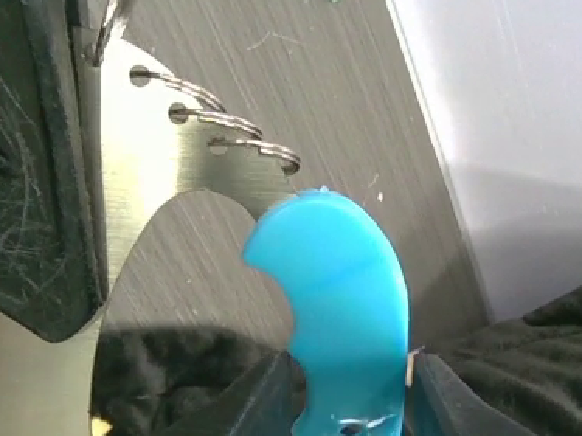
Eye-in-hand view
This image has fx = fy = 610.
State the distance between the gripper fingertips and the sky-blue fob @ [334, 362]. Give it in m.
About 0.011 m.
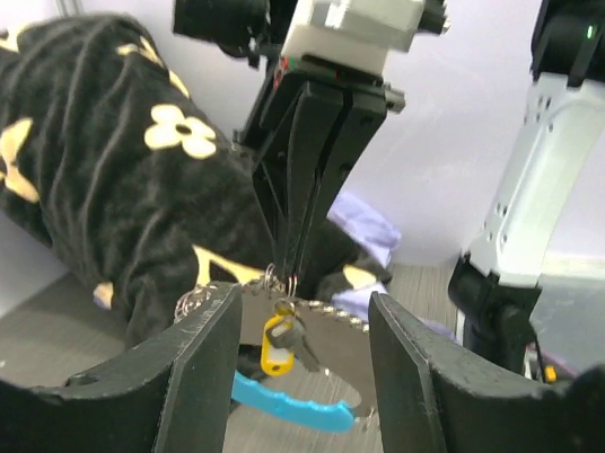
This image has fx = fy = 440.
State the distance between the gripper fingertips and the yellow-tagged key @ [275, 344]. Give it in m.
About 0.135 m.
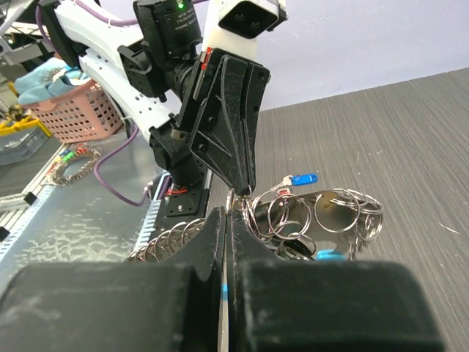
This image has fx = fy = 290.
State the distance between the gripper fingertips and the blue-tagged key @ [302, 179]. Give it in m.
About 0.413 m.
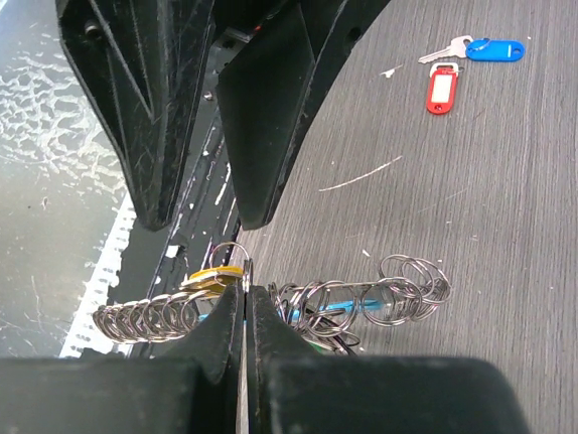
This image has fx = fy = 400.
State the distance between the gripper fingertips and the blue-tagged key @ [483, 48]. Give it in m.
About 0.374 m.
